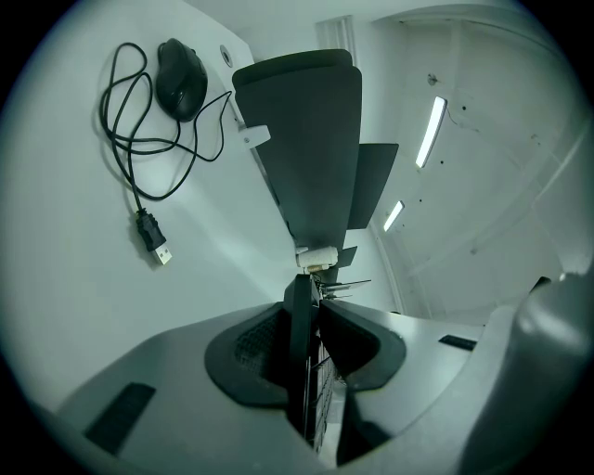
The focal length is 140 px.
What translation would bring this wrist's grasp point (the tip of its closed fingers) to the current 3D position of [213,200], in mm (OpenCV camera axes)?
(-113, -95, 46)

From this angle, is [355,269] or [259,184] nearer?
[259,184]

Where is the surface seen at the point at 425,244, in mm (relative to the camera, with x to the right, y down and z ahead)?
(3137, 257, 2798)

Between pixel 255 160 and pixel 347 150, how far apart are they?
0.748 feet

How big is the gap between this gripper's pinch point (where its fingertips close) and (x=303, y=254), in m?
0.55

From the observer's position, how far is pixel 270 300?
28.0cm

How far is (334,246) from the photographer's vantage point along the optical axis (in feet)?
2.50

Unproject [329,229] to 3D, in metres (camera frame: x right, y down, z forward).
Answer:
(0.131, -0.020, 0.612)

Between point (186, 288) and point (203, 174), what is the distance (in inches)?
4.93

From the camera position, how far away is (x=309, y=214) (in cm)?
51.7

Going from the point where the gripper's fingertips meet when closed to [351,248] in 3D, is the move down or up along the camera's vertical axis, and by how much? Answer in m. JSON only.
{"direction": "down", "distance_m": 0.073}

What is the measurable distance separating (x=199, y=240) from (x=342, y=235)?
619 millimetres

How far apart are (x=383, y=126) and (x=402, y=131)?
455 mm

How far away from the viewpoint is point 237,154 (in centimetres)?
22.5

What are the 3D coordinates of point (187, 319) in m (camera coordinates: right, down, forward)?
(-0.095, 0.073, 0.089)

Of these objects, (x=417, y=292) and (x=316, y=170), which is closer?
(x=316, y=170)

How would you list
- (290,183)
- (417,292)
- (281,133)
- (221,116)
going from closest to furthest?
(221,116), (281,133), (290,183), (417,292)

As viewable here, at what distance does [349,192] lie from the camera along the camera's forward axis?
0.42m

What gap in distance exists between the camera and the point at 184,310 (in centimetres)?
9.0

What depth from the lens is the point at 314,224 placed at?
0.57m

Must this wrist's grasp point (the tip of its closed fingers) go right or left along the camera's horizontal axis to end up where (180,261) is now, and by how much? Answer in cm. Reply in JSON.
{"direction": "left", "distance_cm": 11.0}

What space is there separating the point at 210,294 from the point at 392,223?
4.30 m

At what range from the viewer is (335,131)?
261mm

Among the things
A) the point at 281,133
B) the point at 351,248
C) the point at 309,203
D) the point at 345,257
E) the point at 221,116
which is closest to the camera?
the point at 221,116

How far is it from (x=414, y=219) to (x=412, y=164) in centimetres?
139.6

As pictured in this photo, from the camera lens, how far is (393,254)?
165.94 inches

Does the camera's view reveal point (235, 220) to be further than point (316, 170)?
No
